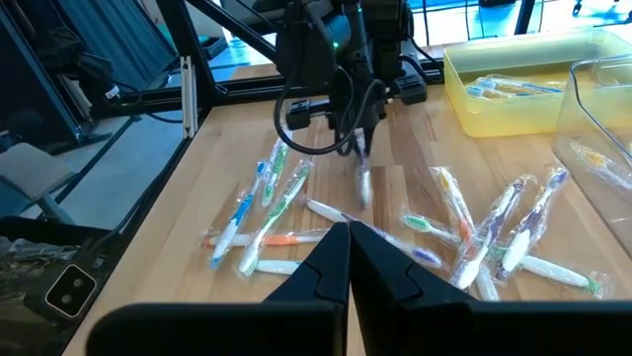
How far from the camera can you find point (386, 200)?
15.65 inches

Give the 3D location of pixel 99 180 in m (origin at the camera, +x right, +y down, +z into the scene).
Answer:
(-1.368, 0.020, 1.936)

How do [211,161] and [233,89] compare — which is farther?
[233,89]

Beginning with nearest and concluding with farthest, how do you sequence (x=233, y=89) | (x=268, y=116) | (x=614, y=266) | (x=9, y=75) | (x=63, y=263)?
(x=614, y=266) → (x=63, y=263) → (x=268, y=116) → (x=233, y=89) → (x=9, y=75)

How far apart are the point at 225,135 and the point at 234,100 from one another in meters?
0.12

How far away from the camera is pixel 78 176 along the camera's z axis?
1995mm

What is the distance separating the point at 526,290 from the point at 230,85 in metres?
0.61

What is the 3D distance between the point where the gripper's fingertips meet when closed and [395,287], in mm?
47

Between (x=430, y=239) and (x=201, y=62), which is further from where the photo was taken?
(x=201, y=62)

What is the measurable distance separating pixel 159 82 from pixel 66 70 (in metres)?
2.54

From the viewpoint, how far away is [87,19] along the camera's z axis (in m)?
2.21

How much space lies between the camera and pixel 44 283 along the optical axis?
31.3cm

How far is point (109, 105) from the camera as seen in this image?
680mm

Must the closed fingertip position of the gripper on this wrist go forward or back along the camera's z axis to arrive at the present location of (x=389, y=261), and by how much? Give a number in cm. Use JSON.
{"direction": "back", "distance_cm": 3.6}

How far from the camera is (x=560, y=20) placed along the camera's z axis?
9.137ft

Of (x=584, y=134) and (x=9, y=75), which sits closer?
(x=584, y=134)

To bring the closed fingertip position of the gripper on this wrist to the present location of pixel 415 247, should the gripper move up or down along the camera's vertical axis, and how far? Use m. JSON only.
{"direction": "down", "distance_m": 0.055}

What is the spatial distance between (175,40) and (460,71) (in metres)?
0.52

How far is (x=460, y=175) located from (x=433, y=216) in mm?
81

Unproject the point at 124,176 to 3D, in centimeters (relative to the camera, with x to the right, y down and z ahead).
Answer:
(-120.0, -0.5, 192.2)

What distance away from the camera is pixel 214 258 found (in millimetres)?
360

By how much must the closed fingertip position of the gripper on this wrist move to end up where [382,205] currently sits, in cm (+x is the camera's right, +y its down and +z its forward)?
(6.3, 1.6, 28.4)

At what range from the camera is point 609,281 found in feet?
0.94

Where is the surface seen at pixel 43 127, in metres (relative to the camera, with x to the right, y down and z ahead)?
(-1.973, -0.354, 2.233)

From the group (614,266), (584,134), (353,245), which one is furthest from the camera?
(584,134)

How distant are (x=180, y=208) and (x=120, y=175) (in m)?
1.82

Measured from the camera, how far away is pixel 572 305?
35 mm
